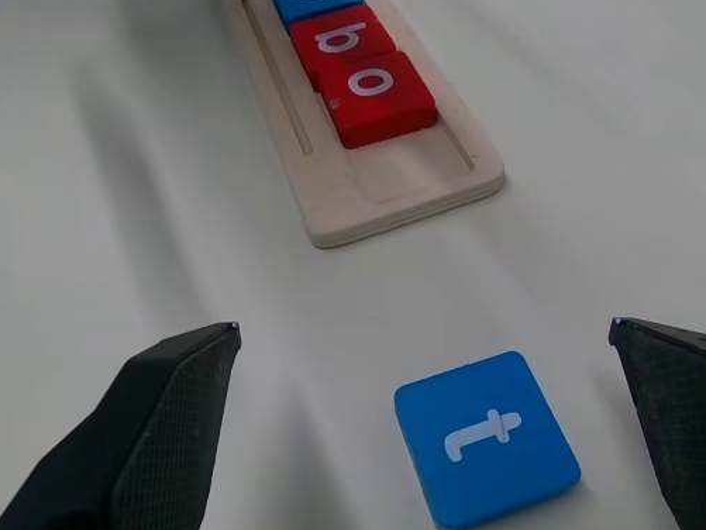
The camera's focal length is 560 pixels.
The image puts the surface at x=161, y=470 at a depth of 6.7 centimetres.
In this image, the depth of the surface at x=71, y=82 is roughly 21.0 centimetres.
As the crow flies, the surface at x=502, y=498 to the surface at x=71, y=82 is 20.3 centimetres.
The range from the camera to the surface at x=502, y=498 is 10.4 centimetres.
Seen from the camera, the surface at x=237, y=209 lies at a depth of 16.8 centimetres.
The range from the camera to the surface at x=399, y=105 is 17.2 centimetres.
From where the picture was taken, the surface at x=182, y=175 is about 17.8 centimetres away.
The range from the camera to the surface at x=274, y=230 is 16.2 centimetres.
